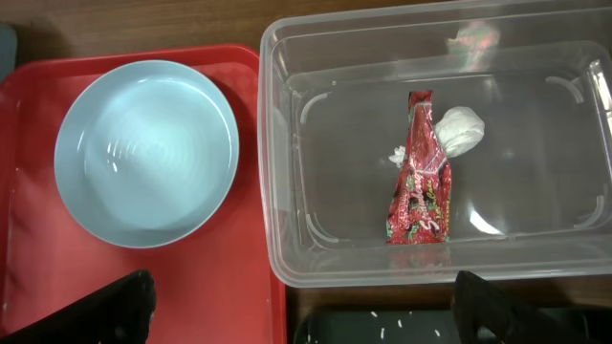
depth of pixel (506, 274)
18.8 centimetres
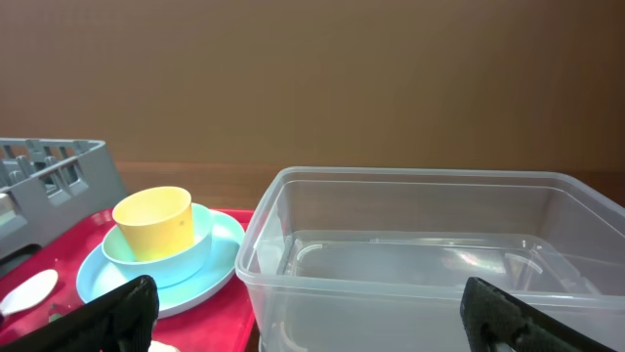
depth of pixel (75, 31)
57.8 centimetres
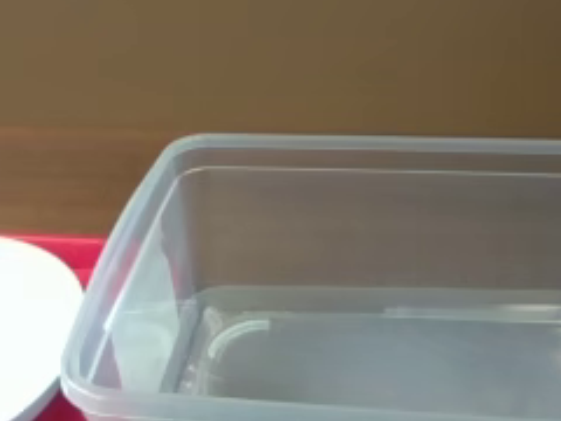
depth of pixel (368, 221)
38.9 centimetres
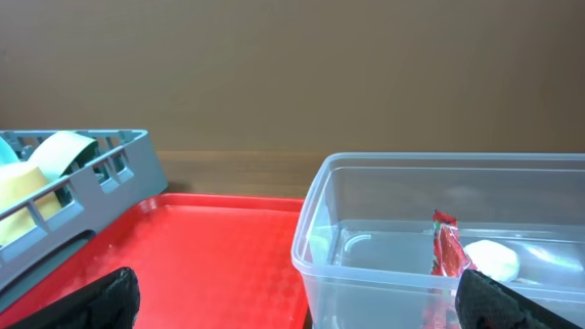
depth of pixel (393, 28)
51.0 centimetres
